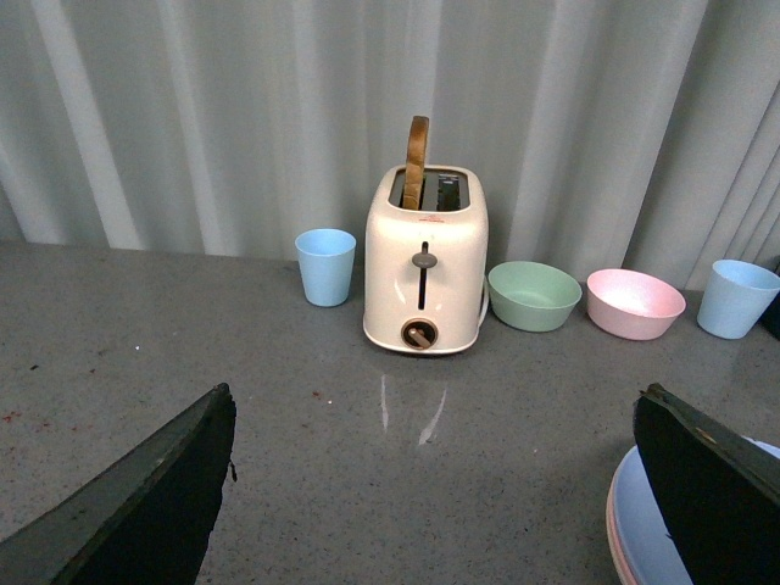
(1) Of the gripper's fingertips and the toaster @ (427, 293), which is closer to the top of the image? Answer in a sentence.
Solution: The toaster @ (427, 293) is closer to the top edge than the gripper's fingertips.
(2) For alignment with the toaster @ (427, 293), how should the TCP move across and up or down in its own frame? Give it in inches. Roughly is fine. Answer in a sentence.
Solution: Aligning the claw with the toaster @ (427, 293) in gripper coordinates takes 1 in to the right and 7 in down.
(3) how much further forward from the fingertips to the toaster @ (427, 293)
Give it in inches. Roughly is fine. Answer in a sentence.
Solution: To be level with the toaster @ (427, 293), the gripper must still advance 14 in.
